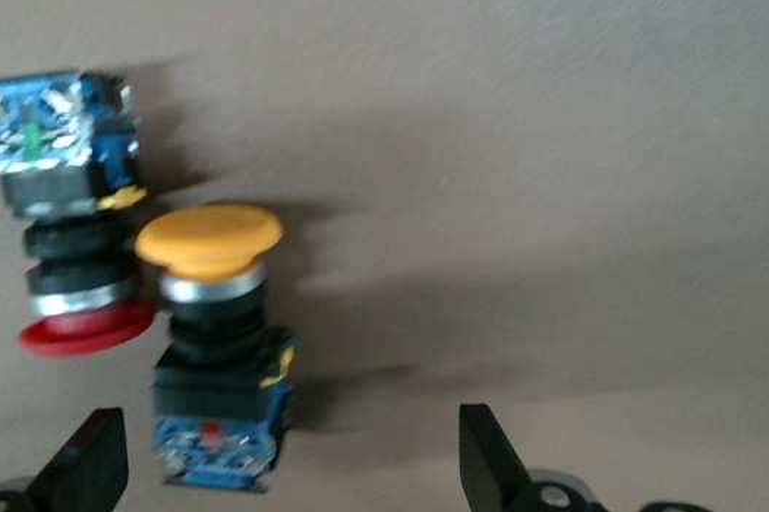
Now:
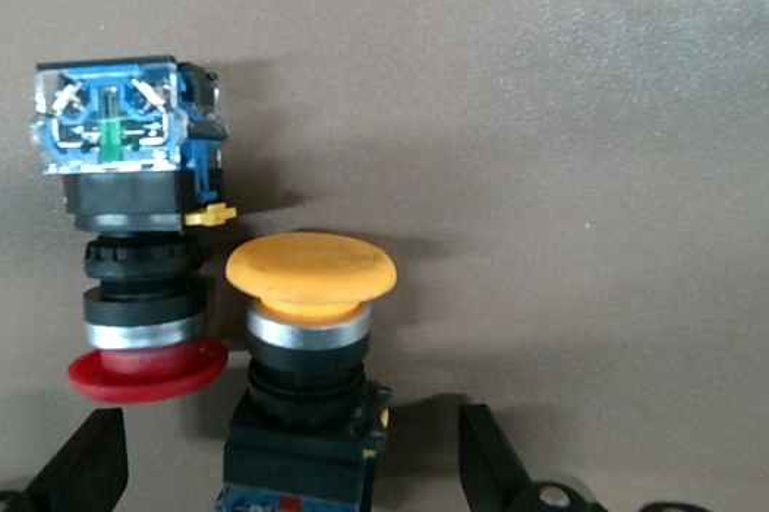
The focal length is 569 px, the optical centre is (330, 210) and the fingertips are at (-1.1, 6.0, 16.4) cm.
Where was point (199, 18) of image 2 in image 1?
[103, 30]
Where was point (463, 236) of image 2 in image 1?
[347, 198]
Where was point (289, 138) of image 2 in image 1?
[190, 126]
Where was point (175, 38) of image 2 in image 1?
[84, 49]
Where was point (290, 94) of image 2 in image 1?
[188, 89]
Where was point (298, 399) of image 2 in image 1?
[206, 341]
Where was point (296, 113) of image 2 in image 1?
[194, 104]
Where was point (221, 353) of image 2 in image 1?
[151, 310]
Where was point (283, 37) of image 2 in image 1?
[177, 40]
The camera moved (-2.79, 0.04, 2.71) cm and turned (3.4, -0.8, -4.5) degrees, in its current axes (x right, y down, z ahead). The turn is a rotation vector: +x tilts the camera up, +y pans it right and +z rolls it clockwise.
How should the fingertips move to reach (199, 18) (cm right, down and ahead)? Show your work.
Match in image 1: (103, 30)
Lens distortion: small
With the camera's turn undone = (103, 30) rotated by (-3.4, 0.8, 4.5) degrees = (129, 51)
Disparity in x = 129 − 199 = -70 px
Pixels from centre = 129 − 330 = -201 px
Depth = (focal length × move right − pixels from centre × move ahead) / disparity = (569 × (-2.79) − (-201) × 2.71) / (-70) = (-1587.51 − (-544.71)) / (-70) = -1042.8 / (-70) = 14.9 cm
Right of the camera = (x − centre x) × depth / focal length = (199 − 330) × 14.9 / 569 = -3.4 cm
Down from the camera = (y − centre y) × depth / focal length = (18 − 210) × 14.9 / 569 = -5.0 cm
Offset = (right, down, depth) − fingertips = (-3.4, -5.0, 14.9) − (-1.1, 6.0, 16.4) = (-2.3, -11.0, -1.5) cm
Is that point where the fingertips would close? no
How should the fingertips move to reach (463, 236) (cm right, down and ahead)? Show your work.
Match in image 1: (347, 198)
Lens distortion: small
With the camera's turn undone = (347, 198) rotated by (-3.4, 0.8, 4.5) degrees = (355, 233)
Disparity in x = 355 − 463 = -108 px
Pixels from centre = 355 − 330 = 25 px
Depth = (focal length × move right − pixels from centre × move ahead) / disparity = (569 × (-2.79) − 25 × 2.71) / (-108) = (-1587.51 − 67.75) / (-108) = -1655.26 / (-108) = 15.3 cm
Right of the camera = (x − centre x) × depth / focal length = (463 − 330) × 15.3 / 569 = 3.6 cm
Down from the camera = (y − centre y) × depth / focal length = (236 − 210) × 15.3 / 569 = 0.7 cm
Offset = (right, down, depth) − fingertips = (3.6, 0.7, 15.3) − (-1.1, 6.0, 16.4) = (4.7, -5.3, -1.1) cm
Is that point where the fingertips would close? no
